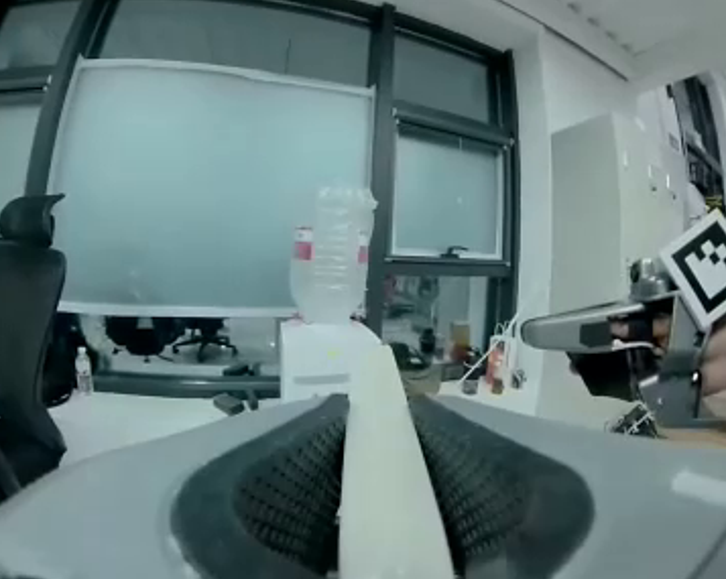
Depth of the spot at pixel (x=381, y=151) from the viewer?
A. 2 ft B. 5 ft
-> B
What's the z-distance of the spot at pixel (x=499, y=133) from the camera?
A. 5 ft B. 11 ft C. 3 ft
-> A
Looking at this photo, what's the depth of the spot at pixel (x=478, y=328)?
A. 11 ft B. 7 ft
-> B
Give me the range from the camera to the spot at pixel (x=234, y=29).
A. 8 ft B. 4 ft
-> B
how far away is the spot at pixel (x=409, y=98) from the camera in this shot
A. 2 ft B. 5 ft C. 3 ft
-> B
Estimate depth: the spot at pixel (x=377, y=261).
A. 8 ft B. 22 ft C. 13 ft D. 5 ft
-> D
